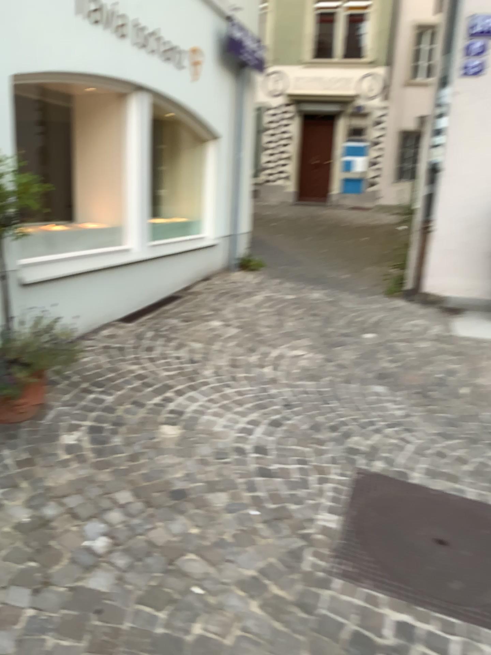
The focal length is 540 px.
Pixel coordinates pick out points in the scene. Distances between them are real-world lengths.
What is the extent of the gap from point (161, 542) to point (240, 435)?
92cm

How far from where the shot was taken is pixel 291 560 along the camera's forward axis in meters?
2.05

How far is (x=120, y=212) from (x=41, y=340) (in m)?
2.19

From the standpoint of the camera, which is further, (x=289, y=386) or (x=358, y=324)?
(x=358, y=324)

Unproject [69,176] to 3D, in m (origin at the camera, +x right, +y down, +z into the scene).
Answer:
(-1.54, -1.29, 4.69)

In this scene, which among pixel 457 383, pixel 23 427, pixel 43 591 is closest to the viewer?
pixel 43 591

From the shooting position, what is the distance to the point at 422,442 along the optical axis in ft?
10.00

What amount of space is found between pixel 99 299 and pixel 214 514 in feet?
7.87

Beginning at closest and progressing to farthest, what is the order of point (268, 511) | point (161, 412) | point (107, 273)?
point (268, 511) → point (161, 412) → point (107, 273)

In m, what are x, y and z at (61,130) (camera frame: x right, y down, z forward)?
(-1.51, -1.59, 4.39)

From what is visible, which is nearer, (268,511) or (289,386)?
(268,511)

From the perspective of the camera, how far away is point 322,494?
8.14ft

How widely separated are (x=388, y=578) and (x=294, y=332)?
2689 millimetres

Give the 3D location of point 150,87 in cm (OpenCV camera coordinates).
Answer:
(-78, -195, 442)

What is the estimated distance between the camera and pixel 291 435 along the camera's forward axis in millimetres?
2963

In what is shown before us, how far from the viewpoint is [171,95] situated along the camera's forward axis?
15.6 ft

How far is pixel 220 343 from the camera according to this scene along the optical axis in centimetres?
418

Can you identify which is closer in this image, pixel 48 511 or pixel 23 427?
pixel 48 511

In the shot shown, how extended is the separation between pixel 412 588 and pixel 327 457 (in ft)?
2.85

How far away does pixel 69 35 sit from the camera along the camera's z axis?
344 centimetres

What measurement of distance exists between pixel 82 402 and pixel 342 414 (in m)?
1.53

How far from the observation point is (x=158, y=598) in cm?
181

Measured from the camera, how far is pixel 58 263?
12.3 ft
